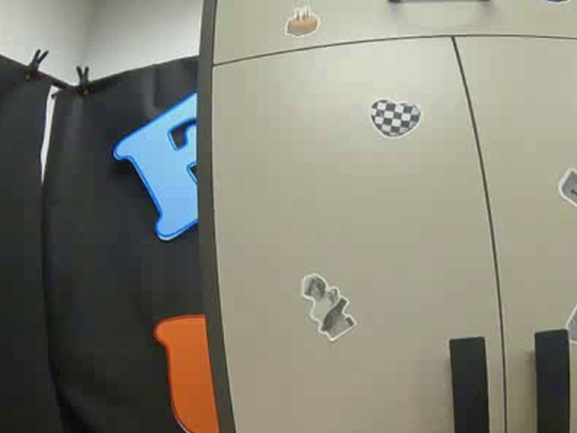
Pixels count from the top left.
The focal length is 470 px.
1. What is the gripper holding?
Nothing that can be seen
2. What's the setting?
It's an indoor room with a beige cabinet in front of a black curtain and a white wall.
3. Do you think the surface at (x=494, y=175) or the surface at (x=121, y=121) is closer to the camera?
The surface at (x=494, y=175), it seems.
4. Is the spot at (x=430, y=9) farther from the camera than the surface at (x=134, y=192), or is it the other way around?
I think the surface at (x=134, y=192).
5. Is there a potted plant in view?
No, there's no potted plant in view.
